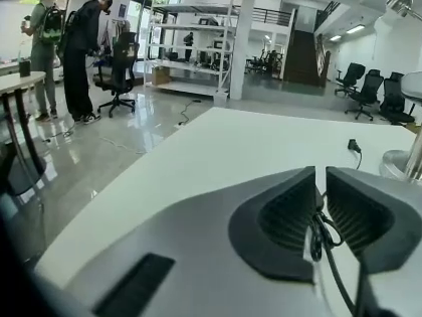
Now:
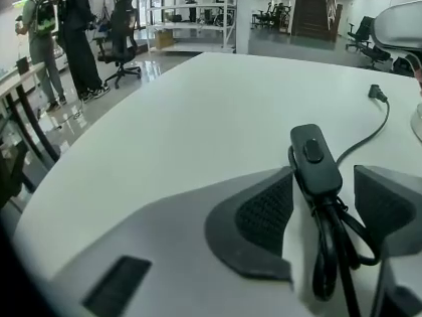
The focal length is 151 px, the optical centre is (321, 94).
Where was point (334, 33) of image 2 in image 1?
[323, 79]
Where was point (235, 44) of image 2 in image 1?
[229, 88]
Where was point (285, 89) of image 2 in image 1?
[284, 145]
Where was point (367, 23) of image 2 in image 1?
[354, 70]
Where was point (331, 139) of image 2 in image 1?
[318, 182]
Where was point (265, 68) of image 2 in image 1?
[267, 126]
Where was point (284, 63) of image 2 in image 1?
[282, 121]
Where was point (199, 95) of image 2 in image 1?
[219, 148]
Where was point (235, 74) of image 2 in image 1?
[244, 132]
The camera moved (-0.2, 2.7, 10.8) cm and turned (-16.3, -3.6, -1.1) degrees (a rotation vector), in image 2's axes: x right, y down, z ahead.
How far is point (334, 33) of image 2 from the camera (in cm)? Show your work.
Match in image 1: (323, 79)
Lens distortion: small
With the camera's turn undone = (323, 79) rotated by (16.3, 3.6, 1.1) degrees = (334, 33)
Disparity in x = 334 - 334 = 0 px, too small to triangulate
Depth ≈ 492.9 cm
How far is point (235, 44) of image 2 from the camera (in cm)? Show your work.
Match in image 1: (229, 88)
Lens distortion: too large to triangulate
Depth ≈ 285.5 cm
